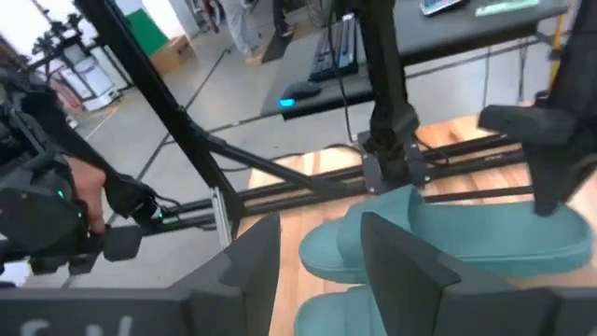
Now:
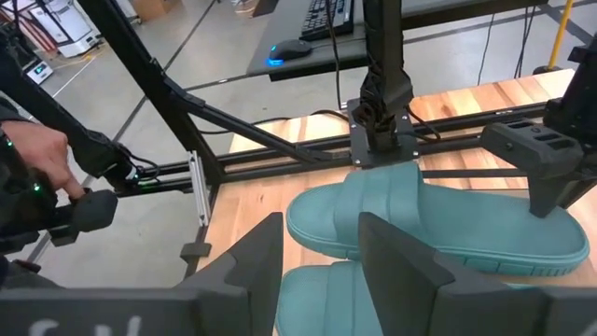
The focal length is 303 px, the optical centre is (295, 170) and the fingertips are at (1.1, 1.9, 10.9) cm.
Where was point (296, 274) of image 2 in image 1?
[313, 303]
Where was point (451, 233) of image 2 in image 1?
[458, 244]
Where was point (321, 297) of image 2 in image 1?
[338, 323]
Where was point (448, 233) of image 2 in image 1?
[455, 245]
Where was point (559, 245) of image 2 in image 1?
[564, 239]
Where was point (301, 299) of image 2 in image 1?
[319, 326]
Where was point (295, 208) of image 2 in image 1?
[308, 240]
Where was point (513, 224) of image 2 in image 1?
[519, 227]
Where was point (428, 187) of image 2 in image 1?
[440, 204]
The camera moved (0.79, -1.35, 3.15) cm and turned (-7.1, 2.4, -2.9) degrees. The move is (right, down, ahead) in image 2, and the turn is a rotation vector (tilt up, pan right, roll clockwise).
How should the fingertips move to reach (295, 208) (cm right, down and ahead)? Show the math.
Match in image 1: (308, 240)
Lens distortion: small
Without the rotation = (308, 240) rotated by (7.1, -2.4, 2.9) degrees = (293, 202)
Shift in y = 202 - 208 = -6 px, too small to triangulate
Estimated depth ~ 33.6 cm
Right of the camera = (x - centre x) * depth / focal length = (295 - 295) * 33.6 / 303 = 0.0 cm
Down from the camera = (y - centre y) * depth / focal length = (208 - 170) * 33.6 / 303 = 4.2 cm
Offset = (right, down, depth) - fingertips = (0.0, 4.2, 33.6) - (1.1, 1.9, 10.9) = (-1.1, 2.3, 22.7) cm
Between the fingers? no
